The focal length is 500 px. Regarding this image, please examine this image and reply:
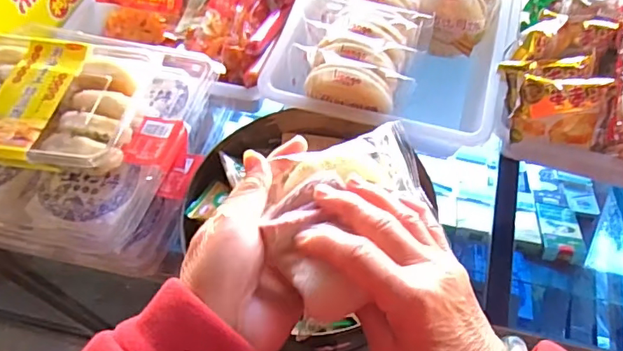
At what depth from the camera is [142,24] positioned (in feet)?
2.026

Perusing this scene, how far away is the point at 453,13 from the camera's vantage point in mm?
576

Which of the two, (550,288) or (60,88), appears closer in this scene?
(60,88)

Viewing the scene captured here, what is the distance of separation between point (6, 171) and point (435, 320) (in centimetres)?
38.1

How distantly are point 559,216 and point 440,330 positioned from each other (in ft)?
1.688

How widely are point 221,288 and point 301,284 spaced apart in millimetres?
41

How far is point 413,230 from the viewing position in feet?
0.961

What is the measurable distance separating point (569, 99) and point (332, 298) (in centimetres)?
31.9

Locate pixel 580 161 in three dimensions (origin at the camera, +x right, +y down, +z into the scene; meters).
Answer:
(0.280, -0.014, 0.494)

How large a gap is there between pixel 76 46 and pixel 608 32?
0.530 metres

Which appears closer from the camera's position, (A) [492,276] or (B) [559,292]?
(A) [492,276]

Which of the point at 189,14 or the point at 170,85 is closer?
the point at 170,85

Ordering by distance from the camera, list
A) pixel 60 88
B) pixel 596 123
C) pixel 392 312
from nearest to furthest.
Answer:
pixel 392 312 → pixel 60 88 → pixel 596 123

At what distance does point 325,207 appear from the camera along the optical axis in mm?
305

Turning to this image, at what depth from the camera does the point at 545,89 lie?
1.465 feet

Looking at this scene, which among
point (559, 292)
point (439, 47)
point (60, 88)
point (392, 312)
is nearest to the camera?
point (392, 312)

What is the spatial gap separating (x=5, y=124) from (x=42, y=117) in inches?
1.03

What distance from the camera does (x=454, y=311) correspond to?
261 mm

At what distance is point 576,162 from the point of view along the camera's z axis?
0.497m

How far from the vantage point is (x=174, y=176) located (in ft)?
1.637

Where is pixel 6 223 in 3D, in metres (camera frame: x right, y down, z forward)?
(-0.254, 0.039, 0.461)

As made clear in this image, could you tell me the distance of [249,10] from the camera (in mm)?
604

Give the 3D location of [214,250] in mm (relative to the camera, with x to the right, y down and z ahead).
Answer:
(-50, 39, 275)
